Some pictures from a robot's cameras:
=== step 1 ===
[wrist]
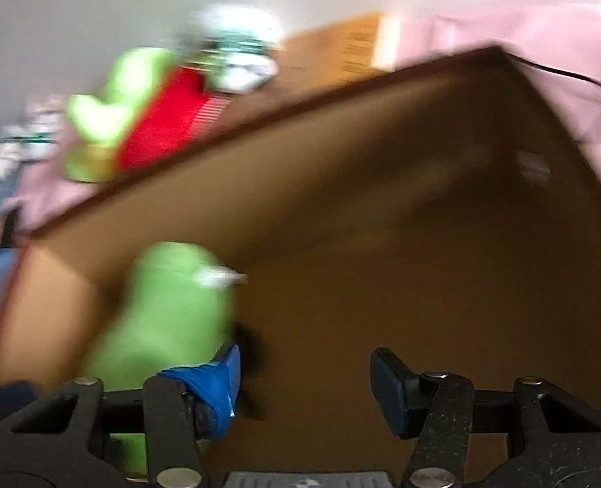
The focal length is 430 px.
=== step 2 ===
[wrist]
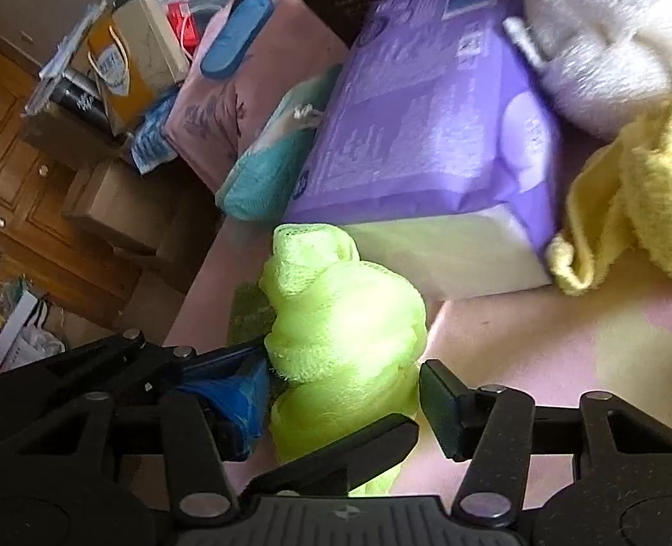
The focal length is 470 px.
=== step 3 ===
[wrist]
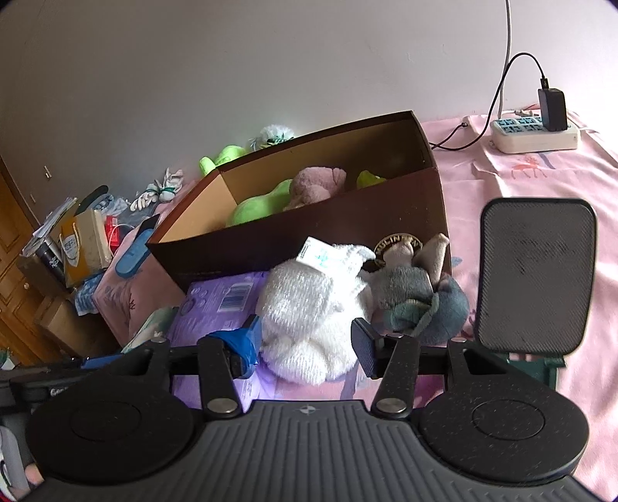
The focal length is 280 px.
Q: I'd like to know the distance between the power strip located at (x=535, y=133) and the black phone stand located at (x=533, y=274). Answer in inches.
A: approx. 14.6 in
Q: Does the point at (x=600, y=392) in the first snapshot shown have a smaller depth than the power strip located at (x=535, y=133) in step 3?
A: yes
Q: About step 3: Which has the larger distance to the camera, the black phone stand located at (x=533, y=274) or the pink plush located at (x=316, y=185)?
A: the pink plush
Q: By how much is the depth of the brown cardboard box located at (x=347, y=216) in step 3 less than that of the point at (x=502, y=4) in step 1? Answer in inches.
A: 5.8 in
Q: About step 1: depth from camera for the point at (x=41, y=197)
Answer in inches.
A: approx. 21.2 in
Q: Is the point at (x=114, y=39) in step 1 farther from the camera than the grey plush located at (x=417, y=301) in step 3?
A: yes
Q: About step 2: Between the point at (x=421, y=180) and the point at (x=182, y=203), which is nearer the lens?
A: the point at (x=421, y=180)
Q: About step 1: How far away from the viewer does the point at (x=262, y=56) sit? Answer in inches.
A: approx. 16.7 in
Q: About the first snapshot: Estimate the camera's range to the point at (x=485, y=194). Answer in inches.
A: approx. 9.5 in
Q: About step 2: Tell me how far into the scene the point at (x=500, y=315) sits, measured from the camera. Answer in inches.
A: approx. 6.9 in
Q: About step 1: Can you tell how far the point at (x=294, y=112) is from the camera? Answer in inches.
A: approx. 8.1 in
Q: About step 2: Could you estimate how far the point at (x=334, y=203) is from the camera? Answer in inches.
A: approx. 6.6 in
